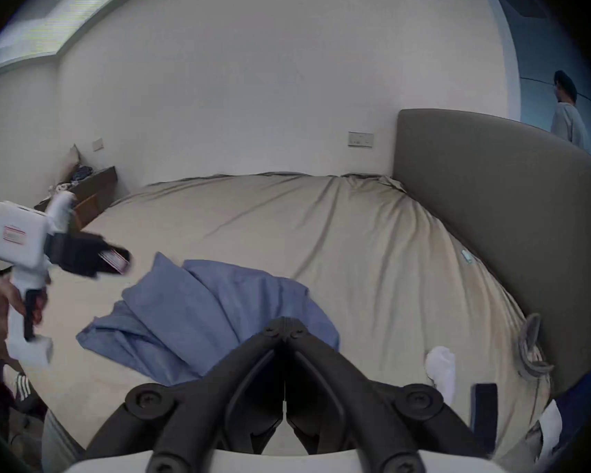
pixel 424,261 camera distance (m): 0.521
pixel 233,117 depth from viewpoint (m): 1.075
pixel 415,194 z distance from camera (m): 0.962
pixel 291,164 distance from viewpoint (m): 1.261
